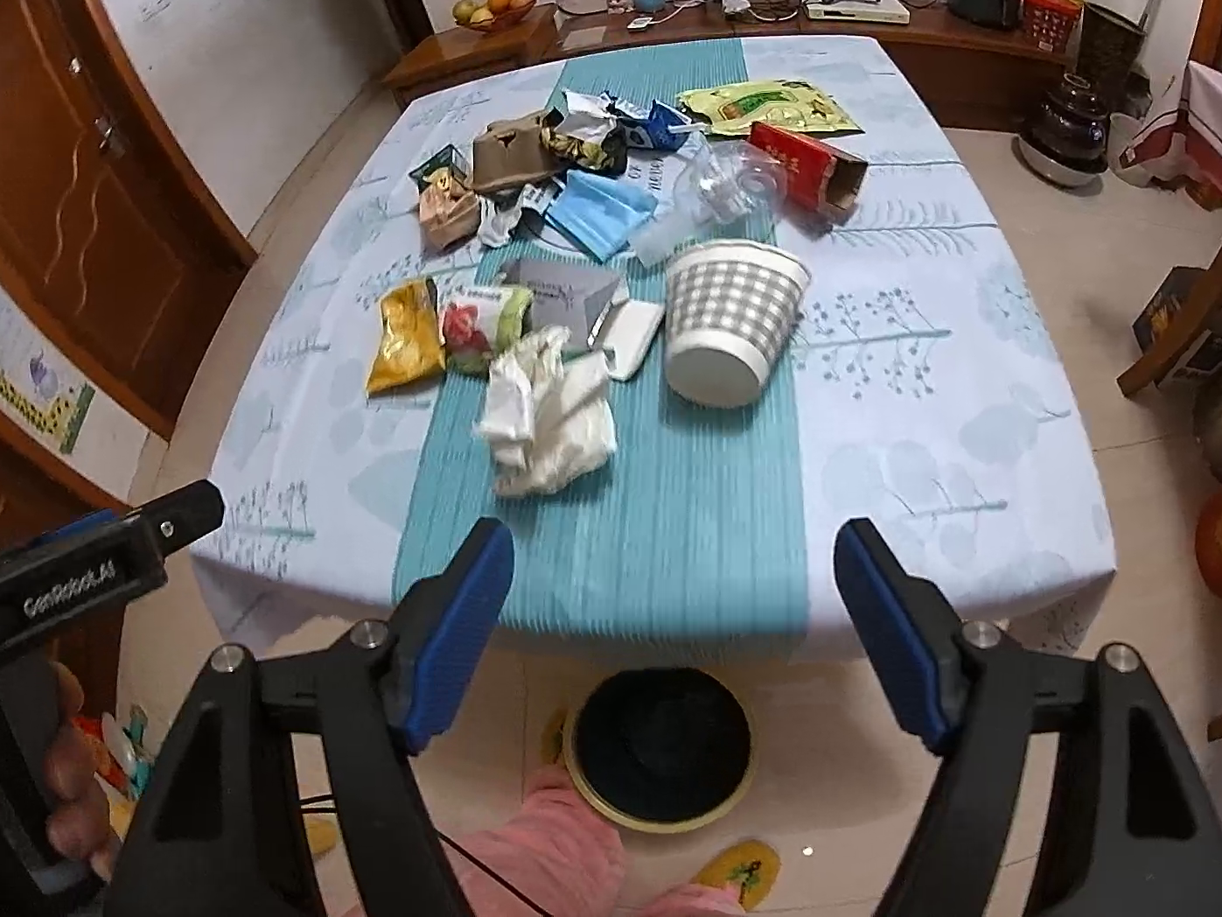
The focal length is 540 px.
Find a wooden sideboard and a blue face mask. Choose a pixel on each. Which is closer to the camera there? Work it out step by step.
Wooden sideboard: at (980, 77), depth ≈ 131.9 cm
Blue face mask: at (596, 212), depth ≈ 38.7 cm
Comparison: 38.7 < 131.9
Answer: blue face mask
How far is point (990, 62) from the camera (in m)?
1.264
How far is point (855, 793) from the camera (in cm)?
62.6
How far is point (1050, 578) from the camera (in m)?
0.215
